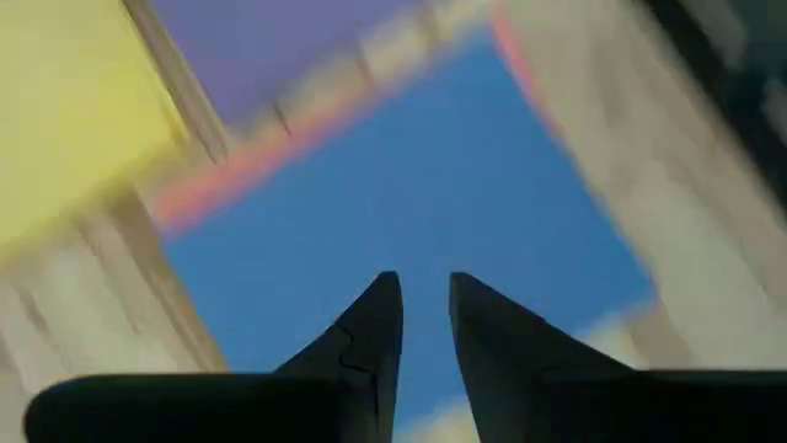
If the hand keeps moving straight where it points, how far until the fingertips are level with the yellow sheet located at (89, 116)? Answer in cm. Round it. 26
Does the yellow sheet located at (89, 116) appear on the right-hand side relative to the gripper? No
